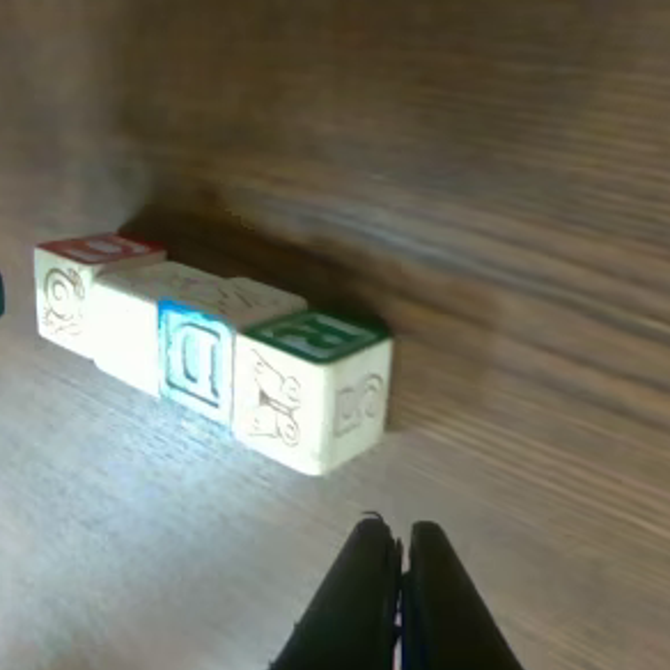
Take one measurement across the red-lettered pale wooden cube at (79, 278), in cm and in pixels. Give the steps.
Real size ≈ 3.9 cm
Opposite edges: (39, 334), (113, 234)
Size in the image = √((113 − 39)² + (334 − 234)²) = 124 px
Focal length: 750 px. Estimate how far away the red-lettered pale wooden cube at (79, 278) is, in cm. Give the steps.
Distance from the camera = focal length × real size / size in the image = 750 × 3.9 / 124 = 23.6 cm
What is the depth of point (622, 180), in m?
0.155
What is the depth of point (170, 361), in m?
0.203
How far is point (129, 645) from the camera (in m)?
0.309
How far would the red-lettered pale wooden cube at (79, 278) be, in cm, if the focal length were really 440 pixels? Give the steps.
Distance from the camera = focal length × real size / size in the image = 440 × 3.9 / 124 = 13.8 cm
